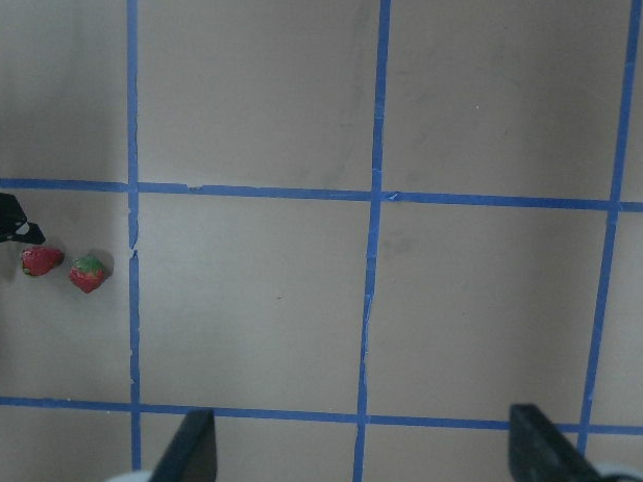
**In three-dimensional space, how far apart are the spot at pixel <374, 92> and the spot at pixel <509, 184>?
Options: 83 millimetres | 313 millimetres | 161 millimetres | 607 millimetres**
161 millimetres

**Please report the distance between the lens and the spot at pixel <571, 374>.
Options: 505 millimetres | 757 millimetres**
505 millimetres

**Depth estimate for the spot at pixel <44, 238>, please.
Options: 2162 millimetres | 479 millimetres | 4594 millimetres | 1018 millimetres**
479 millimetres

